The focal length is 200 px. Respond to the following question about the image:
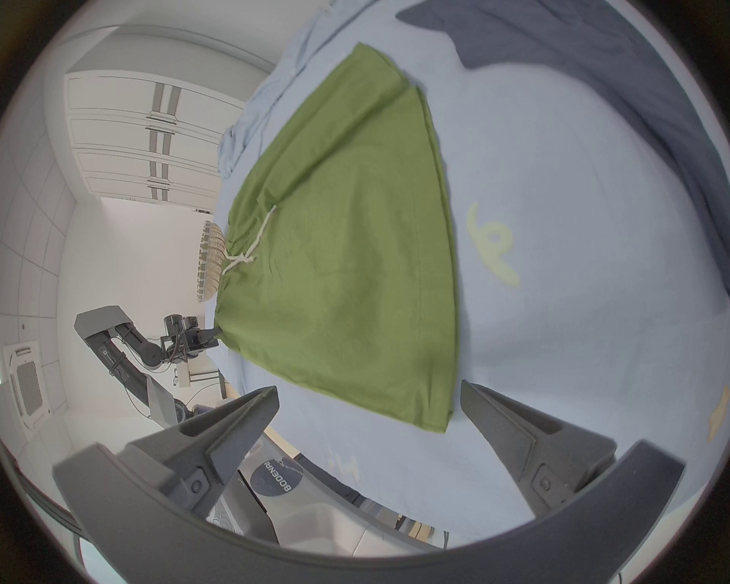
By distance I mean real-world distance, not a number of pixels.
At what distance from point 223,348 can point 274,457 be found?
0.433 m

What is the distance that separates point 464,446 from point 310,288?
0.183 m

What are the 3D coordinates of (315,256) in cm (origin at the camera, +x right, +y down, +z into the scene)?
(-4.9, -3.6, 19.4)

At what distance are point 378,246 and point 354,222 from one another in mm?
38

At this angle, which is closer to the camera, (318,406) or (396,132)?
(396,132)

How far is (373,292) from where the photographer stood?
0.144m

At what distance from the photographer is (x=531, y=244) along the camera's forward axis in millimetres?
83

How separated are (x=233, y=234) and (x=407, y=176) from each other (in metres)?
0.379

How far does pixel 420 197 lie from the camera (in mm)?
124

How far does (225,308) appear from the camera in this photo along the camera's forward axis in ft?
1.221

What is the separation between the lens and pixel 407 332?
4.82 inches

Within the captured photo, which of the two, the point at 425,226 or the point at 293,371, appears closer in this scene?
the point at 425,226

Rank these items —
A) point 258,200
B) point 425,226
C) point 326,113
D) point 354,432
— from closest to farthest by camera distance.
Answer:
point 425,226 → point 354,432 → point 326,113 → point 258,200

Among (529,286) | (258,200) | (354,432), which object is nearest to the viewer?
(529,286)

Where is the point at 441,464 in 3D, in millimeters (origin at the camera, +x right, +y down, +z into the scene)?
(54, 119, 104)

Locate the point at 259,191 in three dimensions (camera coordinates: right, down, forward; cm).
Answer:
(-17.5, -17.0, 28.5)

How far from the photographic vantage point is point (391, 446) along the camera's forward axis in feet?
0.432

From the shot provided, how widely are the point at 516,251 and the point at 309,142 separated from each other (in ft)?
0.787

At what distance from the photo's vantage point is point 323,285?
0.179m

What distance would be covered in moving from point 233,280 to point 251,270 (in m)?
0.092

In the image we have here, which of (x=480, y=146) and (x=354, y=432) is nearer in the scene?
(x=480, y=146)

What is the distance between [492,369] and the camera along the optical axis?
94 mm

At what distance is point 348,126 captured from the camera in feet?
0.525
